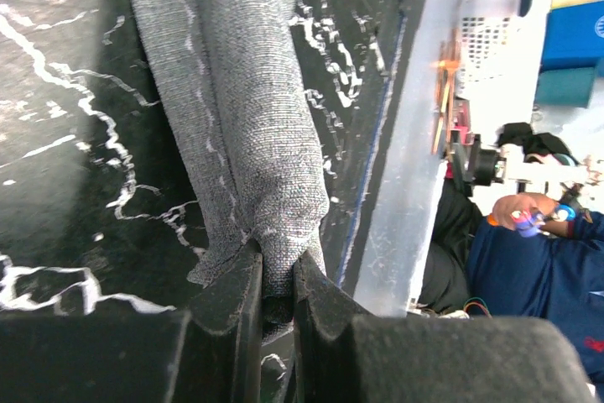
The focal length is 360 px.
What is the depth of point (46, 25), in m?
0.122
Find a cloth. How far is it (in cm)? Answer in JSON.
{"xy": [217, 42], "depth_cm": 13.5}
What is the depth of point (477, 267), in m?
1.027
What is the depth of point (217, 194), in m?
0.160
